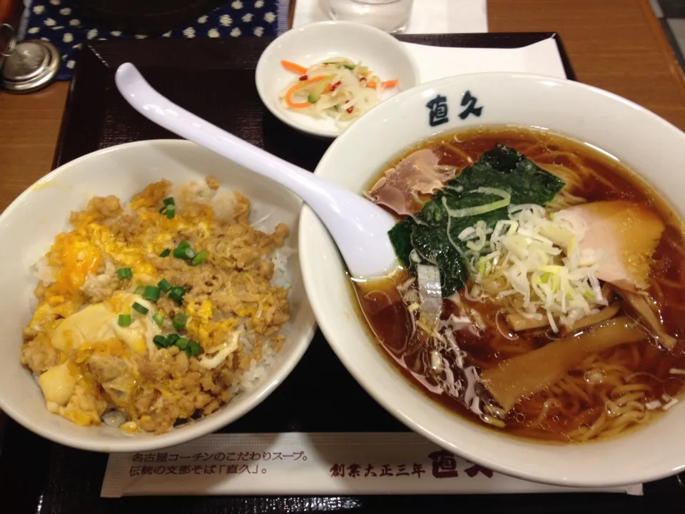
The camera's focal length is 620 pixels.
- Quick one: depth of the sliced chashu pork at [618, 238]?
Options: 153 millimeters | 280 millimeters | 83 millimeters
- 280 millimeters
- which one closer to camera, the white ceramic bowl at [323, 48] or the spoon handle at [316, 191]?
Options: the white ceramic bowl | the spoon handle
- the spoon handle
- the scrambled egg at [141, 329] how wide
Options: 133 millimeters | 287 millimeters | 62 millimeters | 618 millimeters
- 133 millimeters
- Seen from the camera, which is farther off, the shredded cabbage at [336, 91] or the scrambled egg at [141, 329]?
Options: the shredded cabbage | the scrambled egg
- the shredded cabbage
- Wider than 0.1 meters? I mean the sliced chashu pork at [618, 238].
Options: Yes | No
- No
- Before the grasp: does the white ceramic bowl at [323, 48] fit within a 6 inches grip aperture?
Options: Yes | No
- Yes
